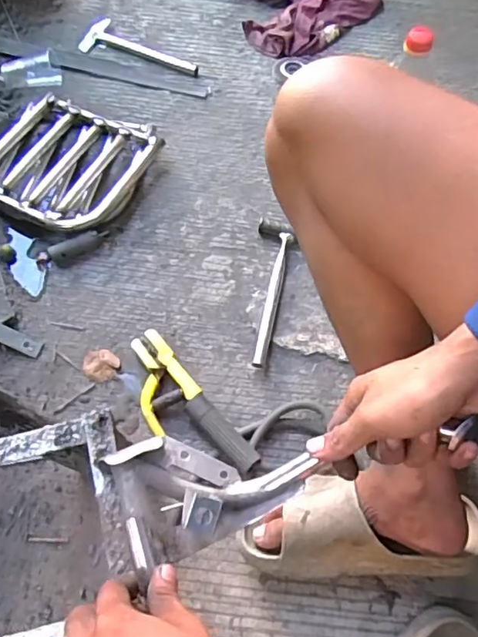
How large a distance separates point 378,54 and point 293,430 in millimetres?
793

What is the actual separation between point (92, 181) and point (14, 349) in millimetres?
310

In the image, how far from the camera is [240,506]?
0.454 metres

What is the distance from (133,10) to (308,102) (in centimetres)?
88.3

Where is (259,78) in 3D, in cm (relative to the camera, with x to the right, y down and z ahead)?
(3.9, -47.0, 105.3)

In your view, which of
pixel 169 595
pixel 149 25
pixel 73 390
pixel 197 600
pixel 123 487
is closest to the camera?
pixel 169 595

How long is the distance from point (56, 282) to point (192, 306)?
221 mm

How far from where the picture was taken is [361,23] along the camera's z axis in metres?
1.105

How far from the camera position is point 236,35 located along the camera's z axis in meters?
1.103

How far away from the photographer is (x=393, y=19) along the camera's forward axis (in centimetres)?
111.8

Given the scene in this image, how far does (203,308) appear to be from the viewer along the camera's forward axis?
848mm

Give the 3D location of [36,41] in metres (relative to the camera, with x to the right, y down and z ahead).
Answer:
(-0.407, -0.558, 1.073)

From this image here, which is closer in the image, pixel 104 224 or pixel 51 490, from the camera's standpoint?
pixel 51 490

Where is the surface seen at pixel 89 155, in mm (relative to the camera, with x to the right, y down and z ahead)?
(-265, -290, 958)

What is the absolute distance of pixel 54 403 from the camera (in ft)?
2.583

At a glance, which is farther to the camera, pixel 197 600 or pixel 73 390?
pixel 73 390

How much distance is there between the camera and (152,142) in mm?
917

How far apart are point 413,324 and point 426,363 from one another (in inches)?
5.15

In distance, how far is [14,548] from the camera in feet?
2.302

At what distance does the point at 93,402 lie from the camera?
2.583ft

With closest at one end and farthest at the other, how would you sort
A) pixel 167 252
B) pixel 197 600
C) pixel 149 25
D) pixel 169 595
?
pixel 169 595, pixel 197 600, pixel 167 252, pixel 149 25

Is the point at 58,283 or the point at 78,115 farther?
the point at 78,115

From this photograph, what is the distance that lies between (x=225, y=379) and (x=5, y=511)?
0.340 metres
